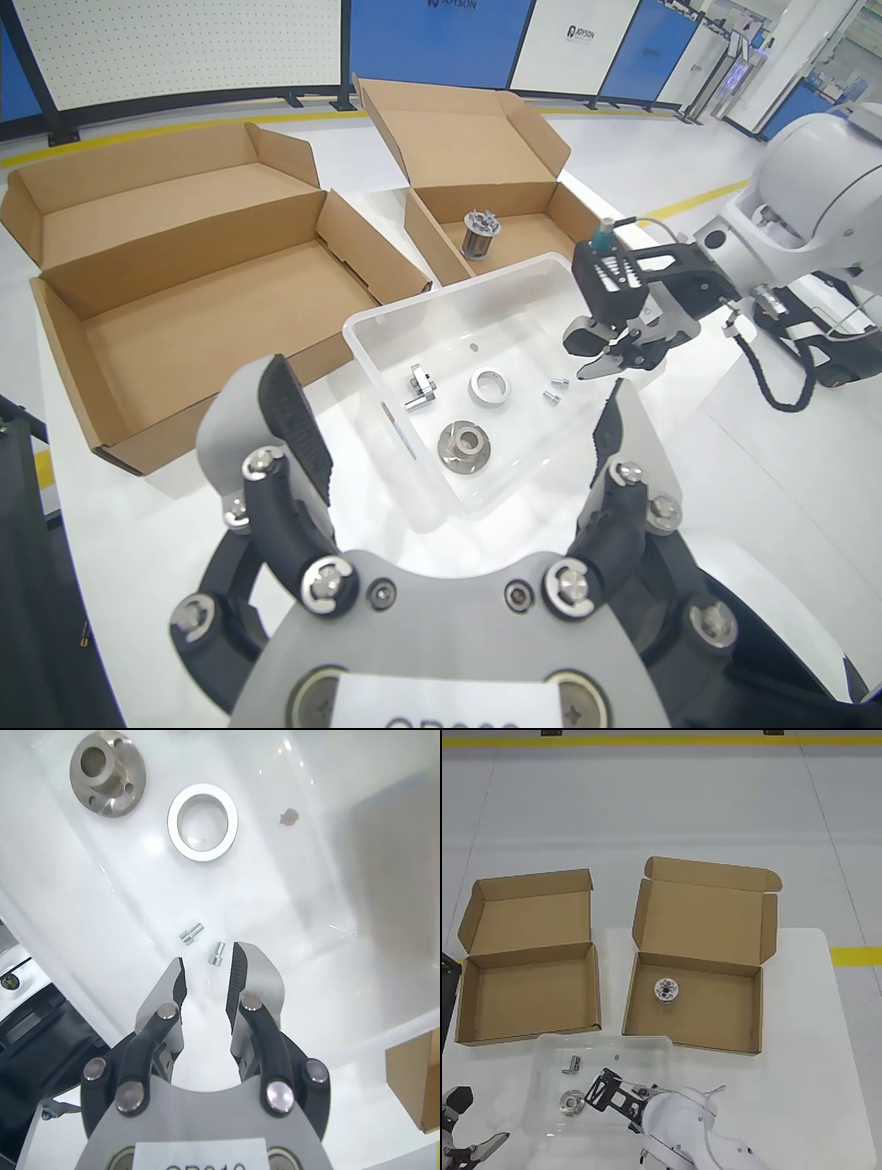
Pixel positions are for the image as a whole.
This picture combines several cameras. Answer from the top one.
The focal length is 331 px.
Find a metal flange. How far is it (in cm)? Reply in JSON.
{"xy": [464, 447], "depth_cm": 34.6}
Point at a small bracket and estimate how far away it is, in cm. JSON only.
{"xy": [419, 389], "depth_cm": 37.3}
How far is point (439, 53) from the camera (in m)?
2.031
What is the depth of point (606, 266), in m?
0.239
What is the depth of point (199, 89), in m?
1.446
